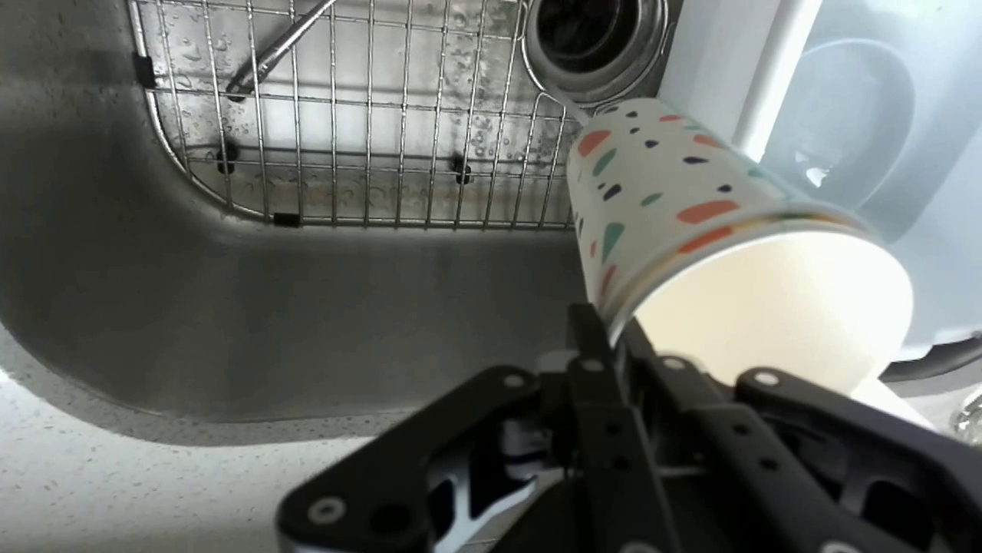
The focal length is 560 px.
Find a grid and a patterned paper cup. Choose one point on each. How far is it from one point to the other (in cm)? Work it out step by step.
Grid: at (414, 137), depth: about 47.3 cm
Patterned paper cup: at (755, 277), depth: about 19.9 cm
Difference in the image plane: about 19.9 cm
Depth difference = 47.3 - 19.9 = 27.4 cm
Distance = sqrt(difference in the image plane^2 + depth difference^2) = sqrt(19.9^2 + 27.4^2) = 33.9 cm
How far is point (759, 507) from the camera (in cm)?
7.8
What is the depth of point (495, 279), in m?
0.486
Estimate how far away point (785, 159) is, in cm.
48.3
